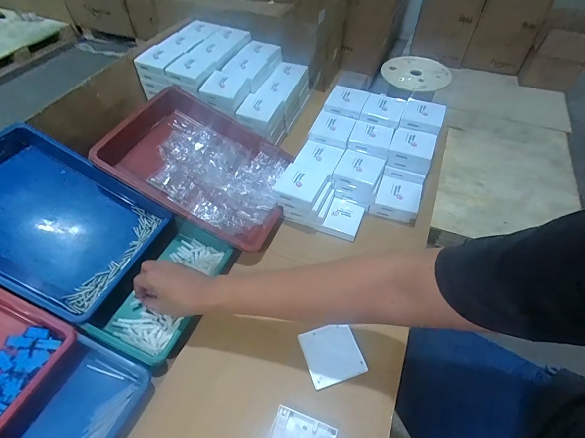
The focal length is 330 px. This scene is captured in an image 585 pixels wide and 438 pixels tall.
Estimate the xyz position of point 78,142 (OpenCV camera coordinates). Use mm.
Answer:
(-451, -163, 694)

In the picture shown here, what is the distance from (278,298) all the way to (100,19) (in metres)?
2.699

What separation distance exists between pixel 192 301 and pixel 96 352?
0.542 ft

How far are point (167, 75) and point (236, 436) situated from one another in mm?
738

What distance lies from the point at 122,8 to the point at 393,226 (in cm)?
235.9

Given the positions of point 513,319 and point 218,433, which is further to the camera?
point 218,433

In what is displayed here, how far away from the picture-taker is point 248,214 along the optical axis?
0.678 m

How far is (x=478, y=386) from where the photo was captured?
463 mm

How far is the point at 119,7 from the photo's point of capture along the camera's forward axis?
210.5 cm

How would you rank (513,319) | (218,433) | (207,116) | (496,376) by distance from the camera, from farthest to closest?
(207,116) → (218,433) → (496,376) → (513,319)

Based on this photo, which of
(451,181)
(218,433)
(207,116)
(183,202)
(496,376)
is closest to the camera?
(496,376)

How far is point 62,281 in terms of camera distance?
1.711 feet

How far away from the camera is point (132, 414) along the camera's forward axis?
18.80 inches

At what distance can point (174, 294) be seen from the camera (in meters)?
0.479

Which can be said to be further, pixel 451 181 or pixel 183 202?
pixel 451 181

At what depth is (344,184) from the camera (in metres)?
0.677

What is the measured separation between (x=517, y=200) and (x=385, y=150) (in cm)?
126.9

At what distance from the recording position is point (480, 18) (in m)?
2.166

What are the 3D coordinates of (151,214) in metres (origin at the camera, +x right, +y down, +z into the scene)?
(-0.268, -0.009, 0.625)

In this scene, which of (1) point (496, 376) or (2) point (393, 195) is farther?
(2) point (393, 195)

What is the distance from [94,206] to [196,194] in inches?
7.10

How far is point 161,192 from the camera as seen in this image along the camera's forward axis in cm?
63.4

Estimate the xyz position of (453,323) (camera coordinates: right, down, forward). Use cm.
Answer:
(17.2, 11.2, 35.2)
